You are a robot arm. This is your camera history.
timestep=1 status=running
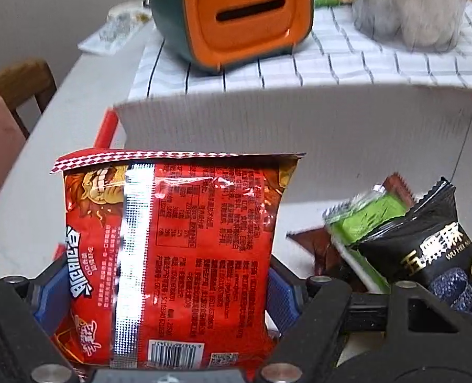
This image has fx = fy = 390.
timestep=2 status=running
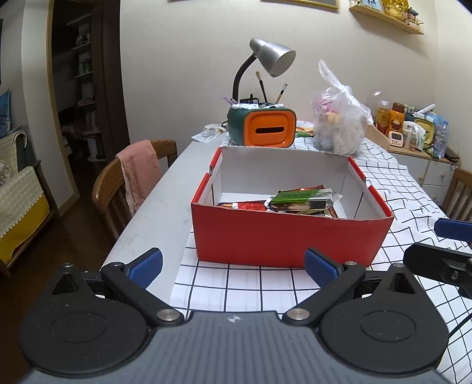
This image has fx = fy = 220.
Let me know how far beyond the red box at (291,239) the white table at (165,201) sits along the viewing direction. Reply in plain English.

Looks like 193 mm.

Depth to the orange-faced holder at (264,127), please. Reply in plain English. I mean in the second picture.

About 642 mm from the camera.

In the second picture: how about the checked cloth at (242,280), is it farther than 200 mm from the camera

Yep.

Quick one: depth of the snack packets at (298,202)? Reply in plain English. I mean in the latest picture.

Approximately 345 mm.

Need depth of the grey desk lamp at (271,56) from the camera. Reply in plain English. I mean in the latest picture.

That's 654 mm.

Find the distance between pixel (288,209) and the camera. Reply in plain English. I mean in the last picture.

Estimated at 355 mm.

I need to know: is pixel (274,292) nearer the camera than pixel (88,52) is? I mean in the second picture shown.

Yep.

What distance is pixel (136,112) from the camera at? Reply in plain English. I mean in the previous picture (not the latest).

Close to 264 mm.

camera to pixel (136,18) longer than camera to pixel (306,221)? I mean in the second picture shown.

Yep.

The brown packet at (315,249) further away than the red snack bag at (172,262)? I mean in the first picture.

Yep.

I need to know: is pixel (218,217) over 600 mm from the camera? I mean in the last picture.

Nope.

